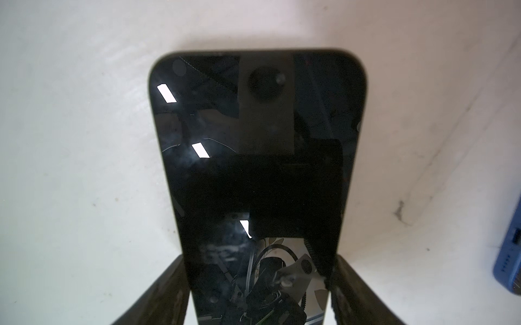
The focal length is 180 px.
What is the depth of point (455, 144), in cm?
7.3
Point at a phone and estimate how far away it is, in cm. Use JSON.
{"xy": [248, 262], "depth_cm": 8.9}
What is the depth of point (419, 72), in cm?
6.5
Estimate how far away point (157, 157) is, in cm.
7.6
